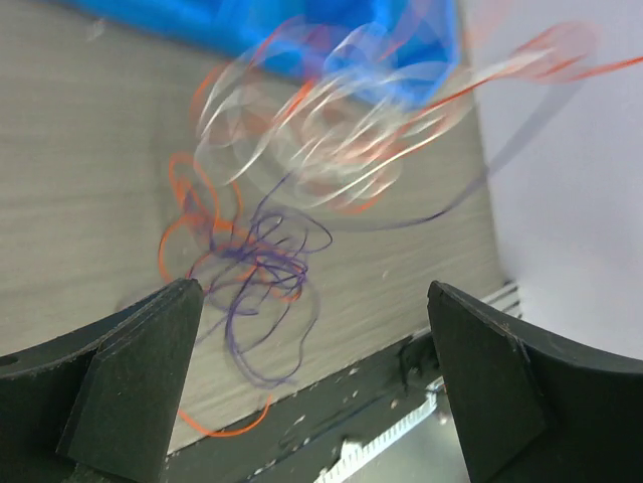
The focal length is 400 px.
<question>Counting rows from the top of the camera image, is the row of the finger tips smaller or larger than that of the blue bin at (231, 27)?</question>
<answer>larger</answer>
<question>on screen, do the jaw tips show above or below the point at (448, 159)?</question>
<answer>below</answer>
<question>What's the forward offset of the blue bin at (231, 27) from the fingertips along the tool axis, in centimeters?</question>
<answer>approximately 29.1 cm</answer>
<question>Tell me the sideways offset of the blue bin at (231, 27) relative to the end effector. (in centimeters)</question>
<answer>7.6 cm left</answer>
